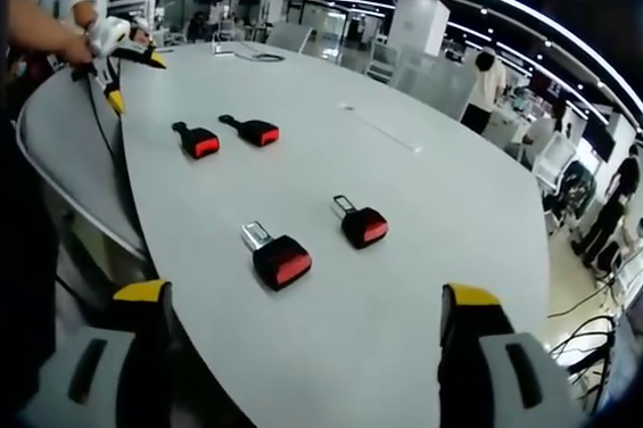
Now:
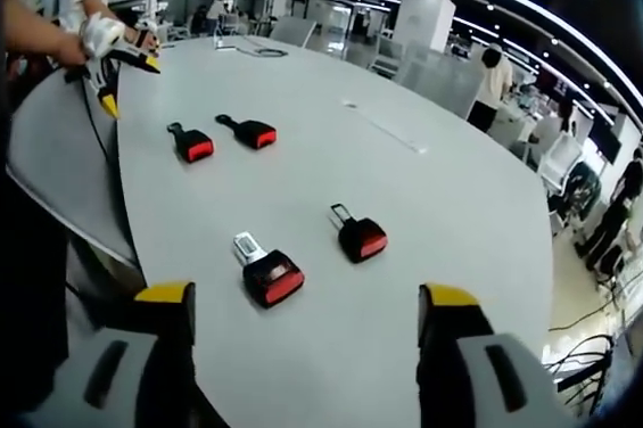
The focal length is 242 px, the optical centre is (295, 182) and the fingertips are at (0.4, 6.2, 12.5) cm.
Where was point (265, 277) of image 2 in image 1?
[275, 259]
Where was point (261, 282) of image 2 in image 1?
[271, 264]
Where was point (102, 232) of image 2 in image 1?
[114, 223]
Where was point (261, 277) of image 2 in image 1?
[271, 259]
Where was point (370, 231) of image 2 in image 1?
[371, 218]
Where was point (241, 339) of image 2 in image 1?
[253, 321]
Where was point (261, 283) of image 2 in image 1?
[272, 265]
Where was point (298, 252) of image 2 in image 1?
[305, 237]
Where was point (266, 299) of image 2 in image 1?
[277, 281]
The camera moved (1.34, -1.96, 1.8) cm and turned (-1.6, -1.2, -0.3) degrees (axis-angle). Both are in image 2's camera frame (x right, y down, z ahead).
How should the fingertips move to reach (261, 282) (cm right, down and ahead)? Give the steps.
Match in image 1: (271, 264)
Lens distortion: too large to triangulate
Depth by eye ~ 21.0 cm
Right of the camera ~ -3.2 cm
Down from the camera ~ 9.4 cm
Offset = (right, down, depth) - fingertips = (-3.2, 9.4, 21.0) - (0.4, 6.2, 12.5) = (-3.6, 3.2, 8.5) cm
Between the fingers? no
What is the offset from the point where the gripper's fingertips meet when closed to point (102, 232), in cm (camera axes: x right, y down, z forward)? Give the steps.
Match in image 1: (114, 223)
Lens distortion: too large to triangulate
Depth by eye ~ 21.2 cm
Right of the camera ~ -22.5 cm
Down from the camera ~ 5.9 cm
Offset = (right, down, depth) - fingertips = (-22.5, 5.9, 21.2) - (0.4, 6.2, 12.5) = (-22.9, -0.3, 8.7) cm
Between the fingers? no
